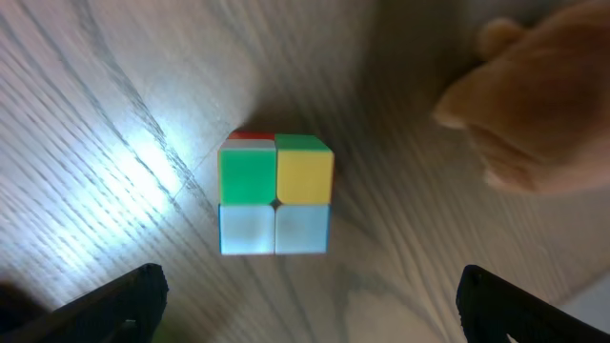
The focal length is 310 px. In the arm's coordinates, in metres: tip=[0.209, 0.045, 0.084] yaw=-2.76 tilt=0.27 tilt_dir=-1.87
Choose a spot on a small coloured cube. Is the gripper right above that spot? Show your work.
Small coloured cube: pixel (276, 194)
Spot straight below the gripper: (287, 221)
Gap right in the picture ≈ -0.004 m
Gap up in the picture ≈ 0.014 m
Picture right, in the arm's axes = (cos(yaw), sin(yaw)) = (cos(-2.76), sin(-2.76)) = (-0.928, -0.372)
Picture up, in the arm's axes = (-sin(yaw), cos(yaw)) = (0.372, -0.928)
Move = gap right × picture right + gap up × picture up = -0.004 × (-0.928, -0.372) + 0.014 × (0.372, -0.928) = (0.009, -0.012) m
Goal = tip + move = (0.209, 0.045) + (0.009, -0.012) = (0.218, 0.033) m
Distance to move = √(0.009² + (-0.012)²) = 0.015 m
Lined up (within 0.02 m)? 0.015 < 0.02, so yes
